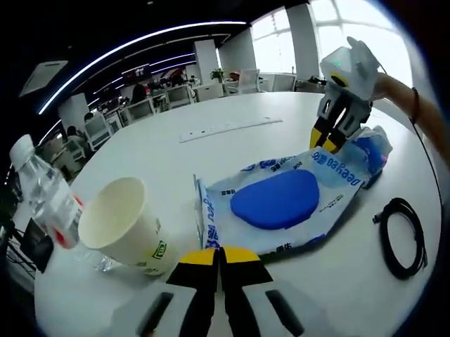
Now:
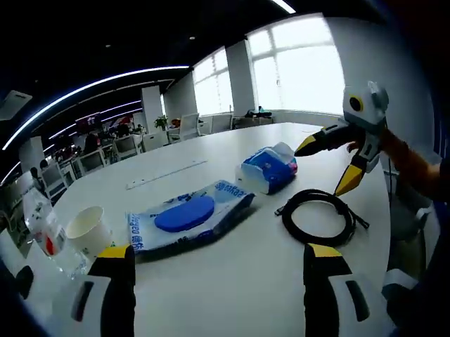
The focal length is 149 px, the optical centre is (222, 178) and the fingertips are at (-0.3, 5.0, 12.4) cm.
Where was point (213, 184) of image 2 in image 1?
[309, 153]
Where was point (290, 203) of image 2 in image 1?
[386, 211]
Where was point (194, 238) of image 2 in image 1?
[300, 246]
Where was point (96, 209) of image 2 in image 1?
[135, 186]
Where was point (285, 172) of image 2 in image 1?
[381, 165]
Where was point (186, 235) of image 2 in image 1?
[289, 241]
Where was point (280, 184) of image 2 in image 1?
[374, 178]
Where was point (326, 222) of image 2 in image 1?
[406, 247]
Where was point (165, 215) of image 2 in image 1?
[249, 195]
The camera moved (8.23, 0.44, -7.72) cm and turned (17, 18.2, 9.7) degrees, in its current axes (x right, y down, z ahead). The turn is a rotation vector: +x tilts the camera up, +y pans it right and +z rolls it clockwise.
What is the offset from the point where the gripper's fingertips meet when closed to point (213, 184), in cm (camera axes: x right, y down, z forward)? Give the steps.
In image 1: (309, 153)
Lens distortion: too large to triangulate
Depth by eye ~ 31.1 cm
Right of the camera ~ -2.0 cm
Down from the camera ~ 1.4 cm
From the fingertips = (right, down, depth) - fingertips = (-2.0, 1.4, 31.1) - (-0.3, 5.0, 12.4) = (-1.7, -3.6, 18.7) cm
Would closing now pinch that exact spot? no
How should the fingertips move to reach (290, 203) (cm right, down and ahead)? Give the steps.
In image 1: (386, 211)
Lens distortion: too large to triangulate
Depth by eye ~ 23.4 cm
Right of the camera ~ 11.6 cm
Down from the camera ~ 4.3 cm
From the fingertips = (right, down, depth) - fingertips = (11.6, 4.3, 23.4) - (-0.3, 5.0, 12.4) = (11.9, -0.7, 11.0) cm
Would closing now pinch that exact spot? no
